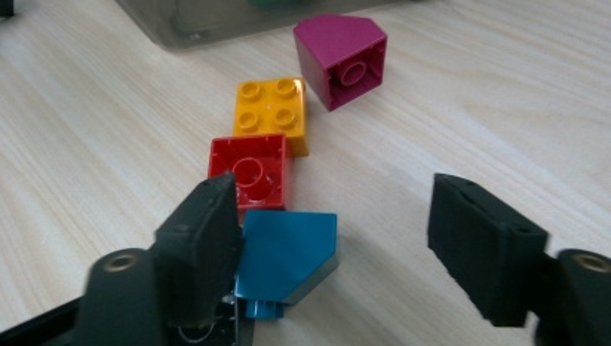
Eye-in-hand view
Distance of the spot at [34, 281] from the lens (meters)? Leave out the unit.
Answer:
0.15
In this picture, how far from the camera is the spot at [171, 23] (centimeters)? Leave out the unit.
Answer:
17
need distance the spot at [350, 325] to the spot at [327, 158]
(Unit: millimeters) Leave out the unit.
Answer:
72
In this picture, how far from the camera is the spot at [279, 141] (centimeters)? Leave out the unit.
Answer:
13
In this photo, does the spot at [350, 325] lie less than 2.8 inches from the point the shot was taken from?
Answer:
No
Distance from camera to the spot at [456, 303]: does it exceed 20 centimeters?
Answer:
No
